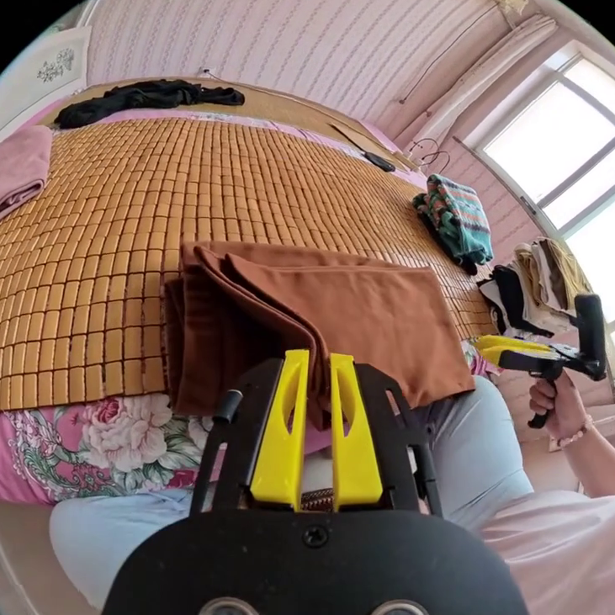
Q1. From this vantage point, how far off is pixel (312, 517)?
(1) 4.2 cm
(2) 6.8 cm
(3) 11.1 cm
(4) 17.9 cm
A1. 1

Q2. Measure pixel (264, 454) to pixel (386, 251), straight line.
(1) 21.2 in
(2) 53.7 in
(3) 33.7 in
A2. 1

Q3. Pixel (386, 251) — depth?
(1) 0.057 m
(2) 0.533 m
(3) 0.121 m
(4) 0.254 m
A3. 2

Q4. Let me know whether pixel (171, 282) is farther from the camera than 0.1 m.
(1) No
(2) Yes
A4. 2

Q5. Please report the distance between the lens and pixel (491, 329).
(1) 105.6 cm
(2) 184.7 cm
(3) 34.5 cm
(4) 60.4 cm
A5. 4

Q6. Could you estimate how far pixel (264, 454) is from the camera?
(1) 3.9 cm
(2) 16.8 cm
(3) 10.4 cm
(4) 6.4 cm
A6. 4

